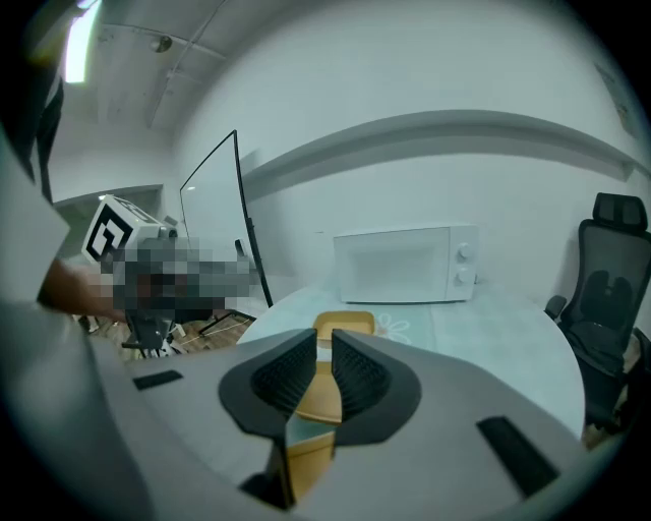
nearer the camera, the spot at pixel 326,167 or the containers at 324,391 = containers at 324,391
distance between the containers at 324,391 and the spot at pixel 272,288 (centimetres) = 124.1
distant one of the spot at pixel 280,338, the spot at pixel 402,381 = spot at pixel 280,338
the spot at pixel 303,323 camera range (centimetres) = 49.1
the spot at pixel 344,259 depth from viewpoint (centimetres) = 50.7
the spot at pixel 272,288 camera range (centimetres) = 138.2
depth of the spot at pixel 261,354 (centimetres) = 6.6
